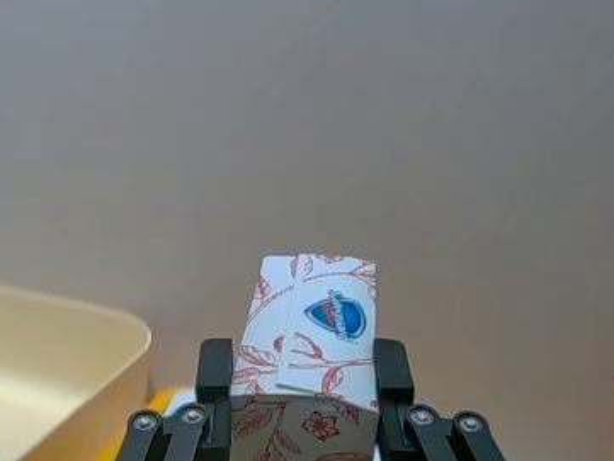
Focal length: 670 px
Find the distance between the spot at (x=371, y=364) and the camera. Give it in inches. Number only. 6.5
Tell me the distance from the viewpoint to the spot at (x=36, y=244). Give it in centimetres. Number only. 49.0
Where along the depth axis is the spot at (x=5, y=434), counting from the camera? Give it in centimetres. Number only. 45.5
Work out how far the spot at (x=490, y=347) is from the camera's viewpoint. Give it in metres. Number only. 0.411
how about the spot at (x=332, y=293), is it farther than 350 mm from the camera No.
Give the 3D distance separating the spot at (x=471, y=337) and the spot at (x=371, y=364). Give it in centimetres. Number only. 26.3
